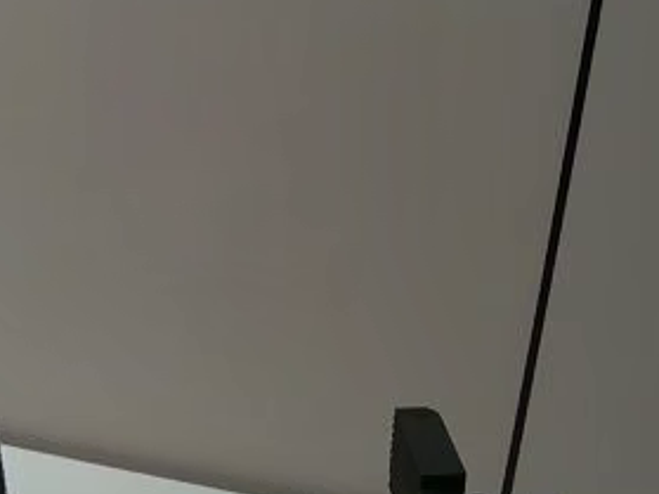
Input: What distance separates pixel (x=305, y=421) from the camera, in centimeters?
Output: ~48.3 cm
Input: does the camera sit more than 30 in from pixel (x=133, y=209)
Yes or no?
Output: no
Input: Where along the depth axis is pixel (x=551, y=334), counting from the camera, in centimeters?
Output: ~45.3 cm
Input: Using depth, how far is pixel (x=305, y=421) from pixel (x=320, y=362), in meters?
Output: ~0.035 m
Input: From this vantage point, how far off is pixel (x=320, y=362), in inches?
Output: ~18.5 in
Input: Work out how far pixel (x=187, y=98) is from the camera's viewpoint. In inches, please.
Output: ~17.0 in
